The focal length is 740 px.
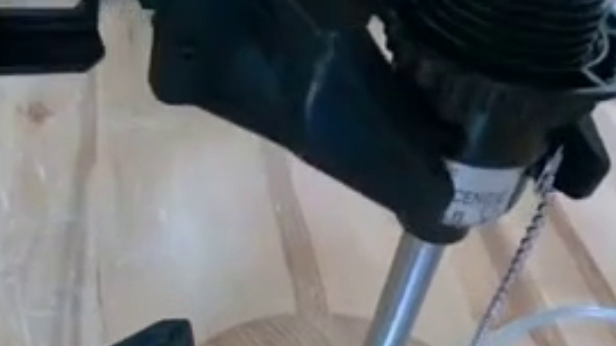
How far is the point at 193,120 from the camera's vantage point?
453mm

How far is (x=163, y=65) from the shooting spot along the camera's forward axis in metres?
0.17

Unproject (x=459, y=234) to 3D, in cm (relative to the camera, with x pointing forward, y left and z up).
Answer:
(15.3, -3.2, -1.3)

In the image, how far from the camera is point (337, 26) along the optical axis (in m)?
0.15

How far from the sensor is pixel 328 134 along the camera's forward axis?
15.8 cm

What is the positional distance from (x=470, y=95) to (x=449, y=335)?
0.24 metres

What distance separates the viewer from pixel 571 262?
0.41 metres

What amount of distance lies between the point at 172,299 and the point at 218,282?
0.077ft

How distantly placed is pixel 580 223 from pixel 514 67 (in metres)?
0.33

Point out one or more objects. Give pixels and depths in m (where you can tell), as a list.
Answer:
- pull chain (500,299)
- black socket (507,26): 0.137 m

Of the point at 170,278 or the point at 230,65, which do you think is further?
the point at 170,278

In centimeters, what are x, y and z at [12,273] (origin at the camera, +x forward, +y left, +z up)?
(34.7, 13.3, -4.6)

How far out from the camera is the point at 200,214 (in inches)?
15.48

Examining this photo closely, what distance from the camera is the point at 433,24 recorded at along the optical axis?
143mm

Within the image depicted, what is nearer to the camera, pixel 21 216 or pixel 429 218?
pixel 429 218

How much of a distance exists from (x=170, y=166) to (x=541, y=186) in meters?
0.29

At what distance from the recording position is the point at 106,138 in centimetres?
42.9
